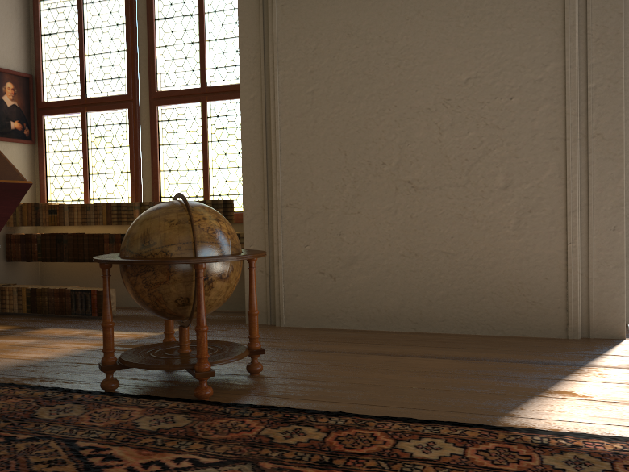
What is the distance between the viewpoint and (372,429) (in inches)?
161

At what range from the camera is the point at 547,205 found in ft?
22.5

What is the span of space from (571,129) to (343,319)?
3.01 metres

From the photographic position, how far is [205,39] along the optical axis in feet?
30.5

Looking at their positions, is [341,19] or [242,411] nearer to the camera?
[242,411]

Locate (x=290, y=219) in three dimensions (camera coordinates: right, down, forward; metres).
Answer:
(-0.26, -0.18, 7.89)

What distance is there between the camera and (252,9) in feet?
26.4

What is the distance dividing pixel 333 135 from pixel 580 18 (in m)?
2.68

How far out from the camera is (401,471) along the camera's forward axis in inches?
135

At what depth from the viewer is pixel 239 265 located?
5334mm

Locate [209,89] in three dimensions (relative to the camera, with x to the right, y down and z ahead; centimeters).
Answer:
(-136, -188, 924)

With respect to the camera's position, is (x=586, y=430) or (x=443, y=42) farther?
(x=443, y=42)

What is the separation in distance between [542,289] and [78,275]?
649 centimetres

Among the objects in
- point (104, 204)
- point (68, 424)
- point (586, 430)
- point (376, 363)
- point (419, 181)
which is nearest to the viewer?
point (586, 430)

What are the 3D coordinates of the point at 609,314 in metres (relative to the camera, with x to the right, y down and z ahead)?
(2.81, 0.75, 6.79)

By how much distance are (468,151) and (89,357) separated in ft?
13.6

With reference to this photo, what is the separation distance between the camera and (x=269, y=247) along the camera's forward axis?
8.09 meters

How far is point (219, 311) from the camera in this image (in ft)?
30.7

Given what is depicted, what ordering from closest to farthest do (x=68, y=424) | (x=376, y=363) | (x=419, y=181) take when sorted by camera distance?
(x=68, y=424)
(x=376, y=363)
(x=419, y=181)

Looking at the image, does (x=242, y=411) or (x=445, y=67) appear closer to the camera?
(x=242, y=411)

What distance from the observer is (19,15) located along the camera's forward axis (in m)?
10.2

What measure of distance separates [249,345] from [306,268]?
2.32m

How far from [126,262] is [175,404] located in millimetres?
1004
